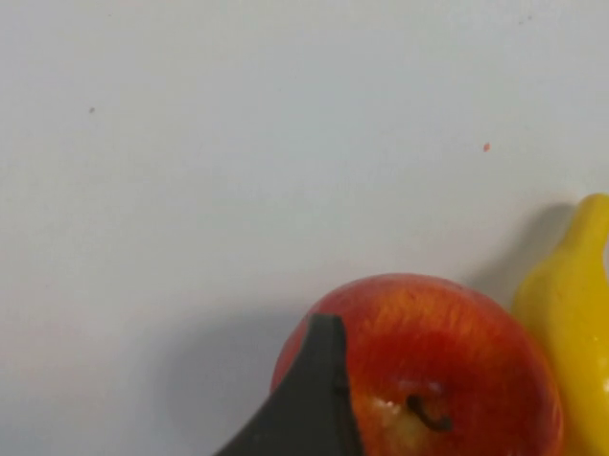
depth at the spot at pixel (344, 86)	25.7 cm.
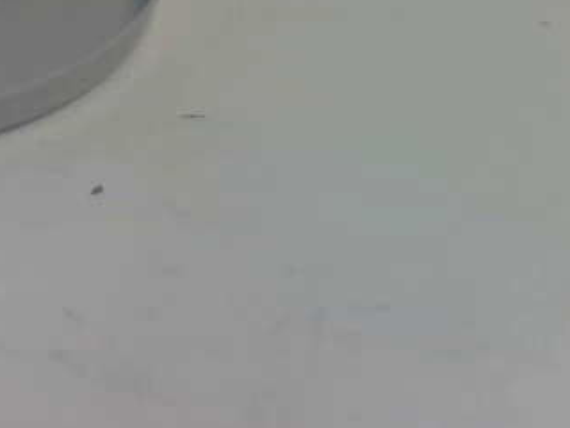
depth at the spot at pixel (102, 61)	39.3 cm.
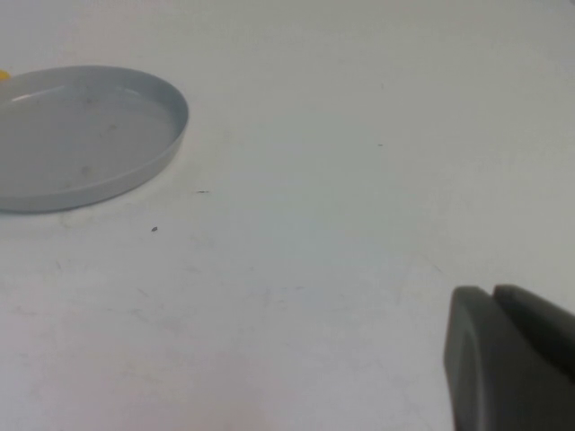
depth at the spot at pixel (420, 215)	37.9 cm.
